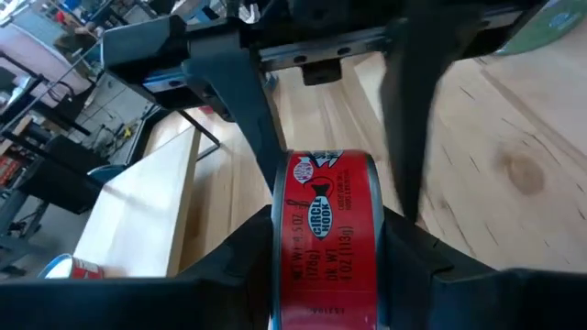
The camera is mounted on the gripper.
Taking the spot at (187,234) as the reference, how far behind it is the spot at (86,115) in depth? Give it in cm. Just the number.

388.9

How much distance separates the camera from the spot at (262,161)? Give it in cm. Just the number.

11.8

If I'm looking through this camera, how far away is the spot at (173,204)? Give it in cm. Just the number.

30.8

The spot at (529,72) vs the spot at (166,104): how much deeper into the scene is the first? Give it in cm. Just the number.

5.8

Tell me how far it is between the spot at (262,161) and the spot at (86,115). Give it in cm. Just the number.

513.9

